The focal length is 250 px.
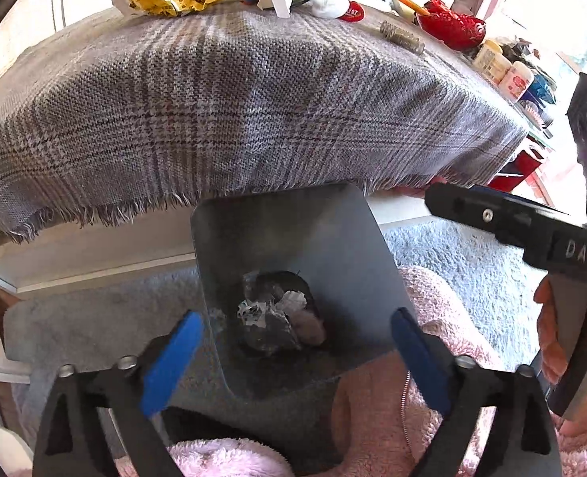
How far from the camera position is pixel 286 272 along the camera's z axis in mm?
221

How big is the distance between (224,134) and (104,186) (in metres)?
0.116

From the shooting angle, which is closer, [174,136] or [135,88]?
[135,88]

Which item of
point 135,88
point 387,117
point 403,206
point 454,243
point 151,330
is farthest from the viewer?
point 454,243

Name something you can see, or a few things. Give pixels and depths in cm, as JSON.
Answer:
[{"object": "grey metal bin", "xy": [280, 209], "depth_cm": 24.8}, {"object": "white pouch", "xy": [254, 312], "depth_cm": 19.8}, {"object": "grey plaid cloth", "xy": [237, 106], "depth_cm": 14.8}]

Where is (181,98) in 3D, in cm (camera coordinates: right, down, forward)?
(-7.2, -9.0, 12.8)

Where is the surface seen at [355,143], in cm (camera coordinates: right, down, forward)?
(5.9, -9.1, 21.9)

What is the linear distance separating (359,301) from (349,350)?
4.8cm

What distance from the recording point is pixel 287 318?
203 mm

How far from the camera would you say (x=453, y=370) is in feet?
0.204

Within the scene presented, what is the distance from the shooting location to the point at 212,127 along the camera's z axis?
159 millimetres

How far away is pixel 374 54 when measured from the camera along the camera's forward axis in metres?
0.141

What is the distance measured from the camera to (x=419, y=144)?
0.244 metres

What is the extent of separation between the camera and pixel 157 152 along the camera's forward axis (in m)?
0.160

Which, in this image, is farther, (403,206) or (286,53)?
(403,206)

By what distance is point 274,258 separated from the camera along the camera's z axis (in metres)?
0.225

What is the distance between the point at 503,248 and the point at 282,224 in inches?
33.88

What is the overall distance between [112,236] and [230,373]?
10.70 inches
